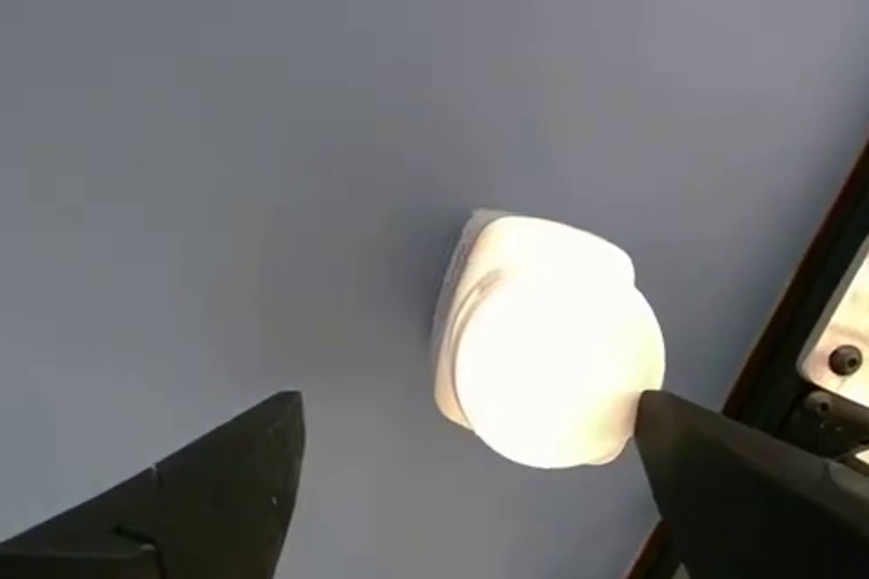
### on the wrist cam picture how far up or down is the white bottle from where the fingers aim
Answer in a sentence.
Offset is 17 mm up.

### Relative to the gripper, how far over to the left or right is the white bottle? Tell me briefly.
Close to 11 mm to the right.

